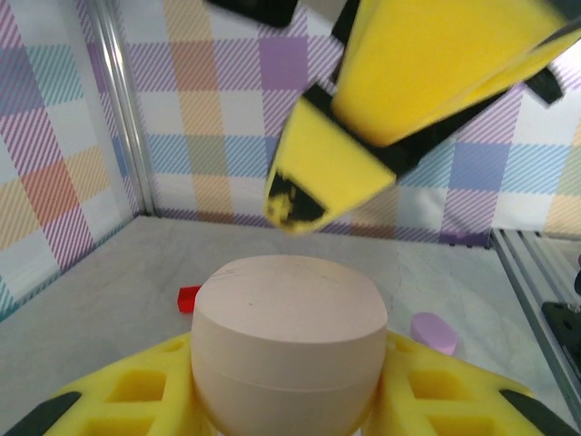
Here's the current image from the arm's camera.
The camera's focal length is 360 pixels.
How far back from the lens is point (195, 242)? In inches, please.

26.4 inches

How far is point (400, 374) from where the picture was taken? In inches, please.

2.5 inches

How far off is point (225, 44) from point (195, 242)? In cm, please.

36.7 centimeters

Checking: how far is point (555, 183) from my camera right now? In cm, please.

61.3 centimeters

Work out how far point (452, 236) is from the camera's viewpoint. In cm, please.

70.1 centimeters

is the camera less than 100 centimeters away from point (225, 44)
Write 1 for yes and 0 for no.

1

